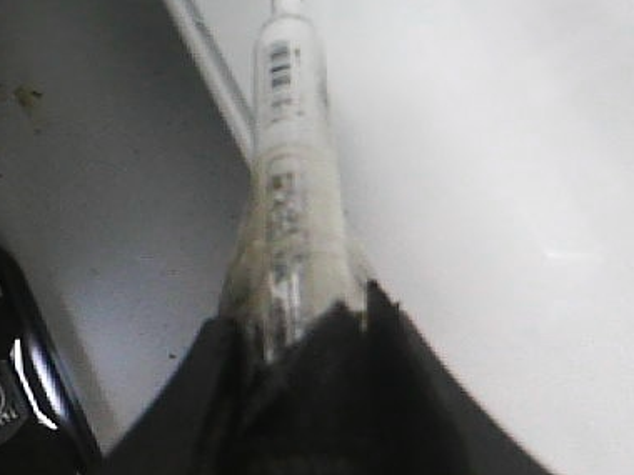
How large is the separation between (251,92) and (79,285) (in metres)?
0.689

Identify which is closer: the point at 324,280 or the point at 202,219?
the point at 324,280

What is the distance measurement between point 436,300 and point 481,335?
2.4 cm

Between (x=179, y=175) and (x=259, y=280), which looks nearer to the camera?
(x=259, y=280)

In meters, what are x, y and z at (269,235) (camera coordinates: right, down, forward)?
(-0.007, 0.000, 0.122)

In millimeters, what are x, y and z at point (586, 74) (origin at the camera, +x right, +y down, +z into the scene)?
(95, -58, 288)

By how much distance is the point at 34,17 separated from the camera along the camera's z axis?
106.5 centimetres

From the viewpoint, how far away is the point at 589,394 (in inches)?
12.58

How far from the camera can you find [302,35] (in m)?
0.198

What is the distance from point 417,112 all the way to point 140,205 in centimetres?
76.2

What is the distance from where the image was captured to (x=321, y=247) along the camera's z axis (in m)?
0.121

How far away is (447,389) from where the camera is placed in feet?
0.302

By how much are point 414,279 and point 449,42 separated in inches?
4.09

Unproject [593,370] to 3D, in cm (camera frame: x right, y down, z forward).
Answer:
(10.2, 4.9, 31.6)

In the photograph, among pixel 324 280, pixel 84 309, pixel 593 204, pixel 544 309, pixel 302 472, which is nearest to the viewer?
pixel 302 472

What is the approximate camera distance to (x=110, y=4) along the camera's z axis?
42.69 inches

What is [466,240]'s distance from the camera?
0.335m

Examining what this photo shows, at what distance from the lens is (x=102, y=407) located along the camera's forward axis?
100.4 centimetres

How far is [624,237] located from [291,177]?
0.200 metres

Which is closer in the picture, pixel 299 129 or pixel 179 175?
pixel 299 129

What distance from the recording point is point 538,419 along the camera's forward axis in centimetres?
33.7

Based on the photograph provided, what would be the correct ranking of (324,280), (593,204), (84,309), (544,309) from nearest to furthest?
(324,280)
(593,204)
(544,309)
(84,309)

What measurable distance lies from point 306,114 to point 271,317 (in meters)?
0.045
